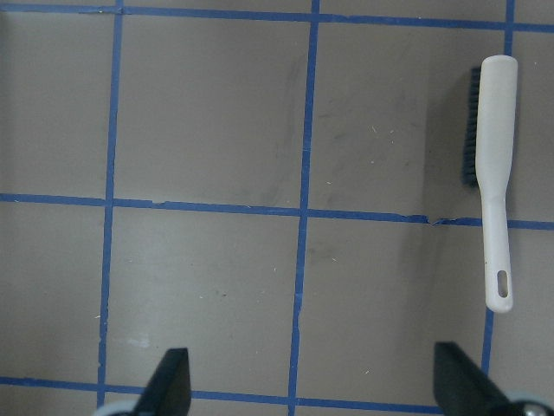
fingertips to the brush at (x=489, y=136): Right by 21.4 cm; up by 10.8 cm; forward by 29.1 cm
